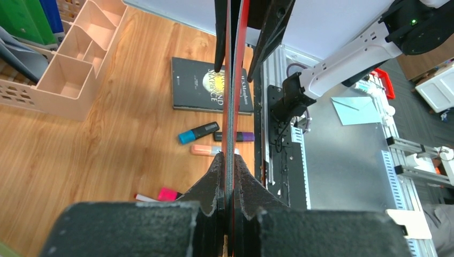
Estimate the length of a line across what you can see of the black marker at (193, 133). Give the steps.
True size ≈ 10.5 cm
Edges: (179, 140), (218, 124)
Apparent size = √((218 − 179)² + (140 − 124)²) = 42 px
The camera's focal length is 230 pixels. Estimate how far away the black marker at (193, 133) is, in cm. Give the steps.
Depth = focal length × true size / apparent size = 230 × 10.5 / 42 = 57.5 cm
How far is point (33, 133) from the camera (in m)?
0.43
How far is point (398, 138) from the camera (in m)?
0.83
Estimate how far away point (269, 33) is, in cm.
24.9
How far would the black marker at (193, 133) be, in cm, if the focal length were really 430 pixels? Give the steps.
Depth = focal length × true size / apparent size = 430 × 10.5 / 42 = 107.5 cm
